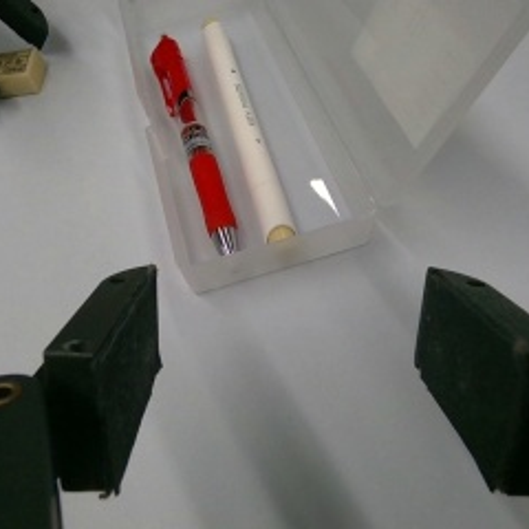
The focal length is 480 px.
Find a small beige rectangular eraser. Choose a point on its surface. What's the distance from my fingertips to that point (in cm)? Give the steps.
Where the fingertips would meet: pixel (279, 292), depth ≈ 11.2 cm
Small beige rectangular eraser: pixel (14, 69), depth ≈ 24.4 cm
Forward = object depth - fingertip depth = 24.4 - 11.2 = 13.2 cm
Right of the fingertips ≈ -12.5 cm
Down from the fingertips ≈ -10.6 cm
Distance = √(forward² + right² + down²) = √(13.2² + (-12.5)² + (-10.6)²) = 21.0 cm
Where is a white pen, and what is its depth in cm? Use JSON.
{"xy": [276, 223], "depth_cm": 17.2}
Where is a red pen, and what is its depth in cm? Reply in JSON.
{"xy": [168, 67], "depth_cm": 22.9}
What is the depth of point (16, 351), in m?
0.173
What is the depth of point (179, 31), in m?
0.261
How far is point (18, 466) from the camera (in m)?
0.054
